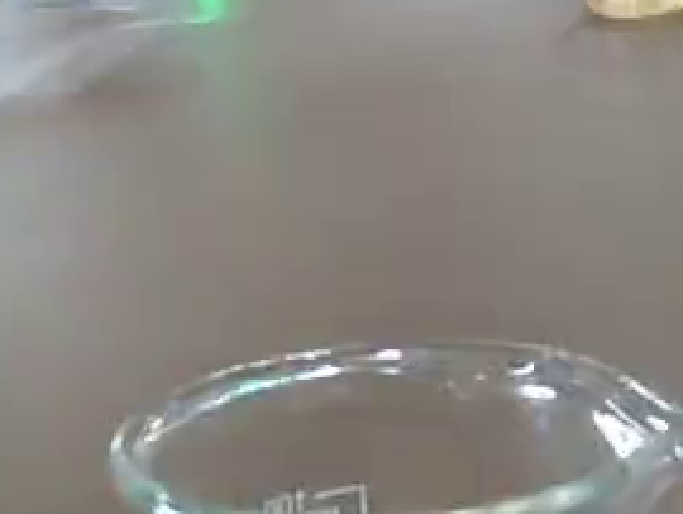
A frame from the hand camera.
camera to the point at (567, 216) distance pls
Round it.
35 cm

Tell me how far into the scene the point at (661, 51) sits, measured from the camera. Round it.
51 cm

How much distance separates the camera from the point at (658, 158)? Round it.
38 cm

